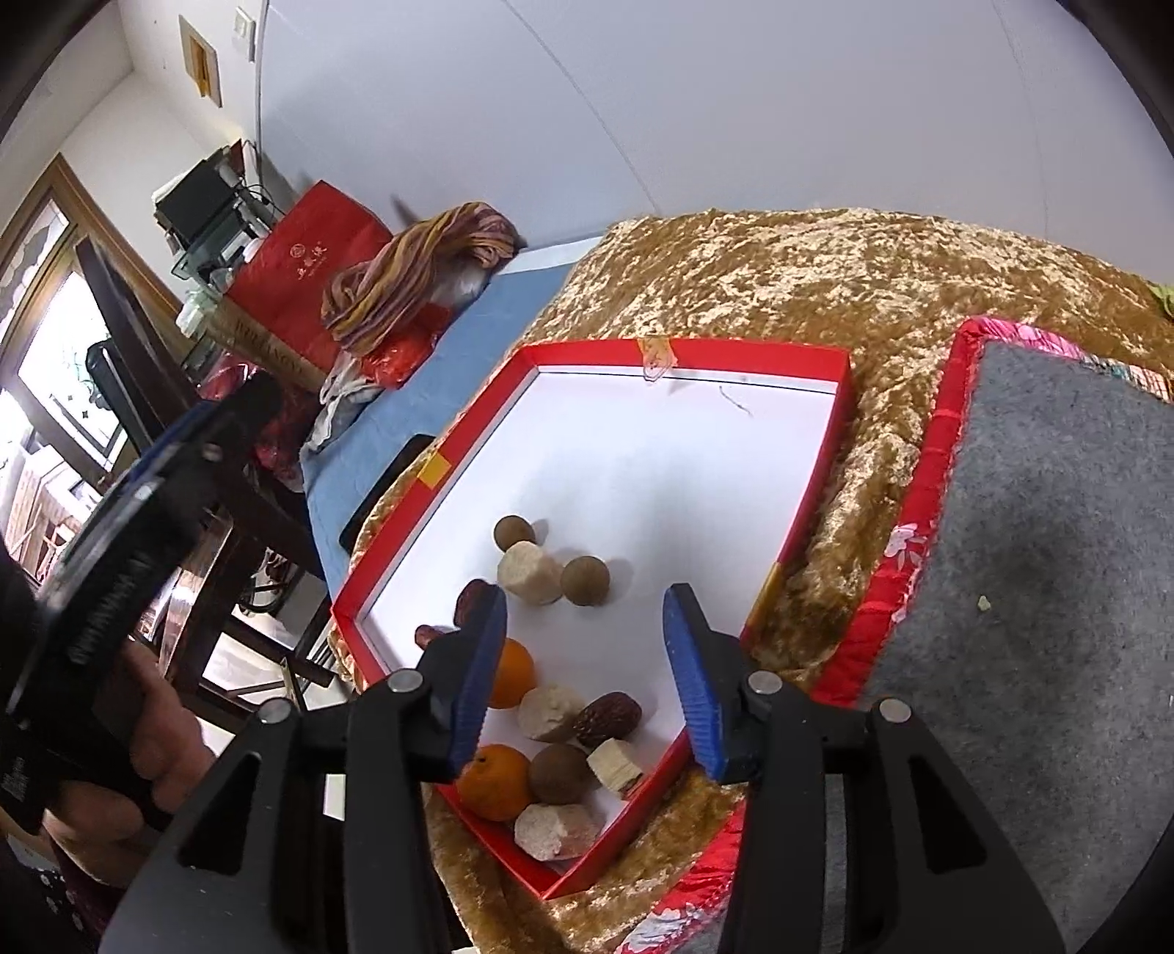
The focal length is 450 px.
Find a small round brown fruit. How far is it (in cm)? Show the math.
Location: (585, 577)
Edges: (560, 580), (610, 580)
Apparent span = 610 - 560 = 50 px
Physical span ≈ 2.2 cm
Depth = focal length * physical span / apparent span = 450 * 2.2 / 50 = 19.8 cm
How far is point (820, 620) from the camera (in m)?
0.146
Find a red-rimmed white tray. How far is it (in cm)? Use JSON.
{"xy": [695, 475], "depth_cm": 22.2}
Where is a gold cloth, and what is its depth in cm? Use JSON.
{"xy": [882, 286], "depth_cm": 20.8}
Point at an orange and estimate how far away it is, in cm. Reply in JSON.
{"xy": [491, 787], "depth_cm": 14.4}
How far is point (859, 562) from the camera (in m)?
0.149
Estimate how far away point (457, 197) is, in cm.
60.8
